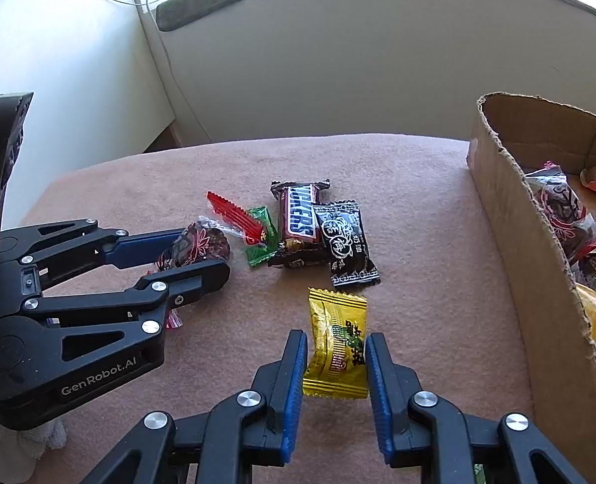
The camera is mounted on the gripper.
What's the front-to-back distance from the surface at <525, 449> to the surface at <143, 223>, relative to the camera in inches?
By about 7.7 inches.

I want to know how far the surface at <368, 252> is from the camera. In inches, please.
6.9 inches from the camera.

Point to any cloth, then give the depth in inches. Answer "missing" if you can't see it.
<430, 248>, 6.6 inches

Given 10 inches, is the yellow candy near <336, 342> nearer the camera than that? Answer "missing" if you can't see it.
yep

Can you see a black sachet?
yep

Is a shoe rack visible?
nope

